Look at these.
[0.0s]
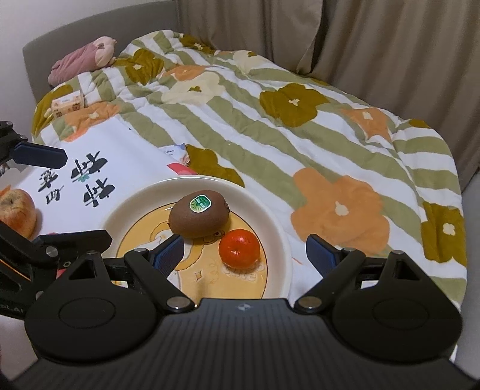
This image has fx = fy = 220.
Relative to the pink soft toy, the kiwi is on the right in the image.
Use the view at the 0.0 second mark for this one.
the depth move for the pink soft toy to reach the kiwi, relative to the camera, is closer
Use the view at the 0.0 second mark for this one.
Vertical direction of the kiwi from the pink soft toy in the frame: down
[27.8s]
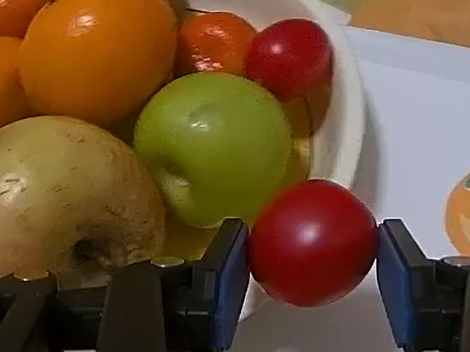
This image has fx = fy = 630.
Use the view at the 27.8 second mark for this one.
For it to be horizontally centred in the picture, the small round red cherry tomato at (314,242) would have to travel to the left.
